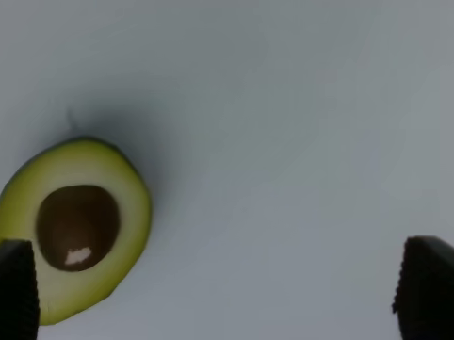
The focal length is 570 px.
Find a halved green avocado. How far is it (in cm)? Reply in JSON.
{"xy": [78, 201], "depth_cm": 23.0}
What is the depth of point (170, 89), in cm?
27.2
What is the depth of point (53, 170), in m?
0.232
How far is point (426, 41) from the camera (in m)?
0.271
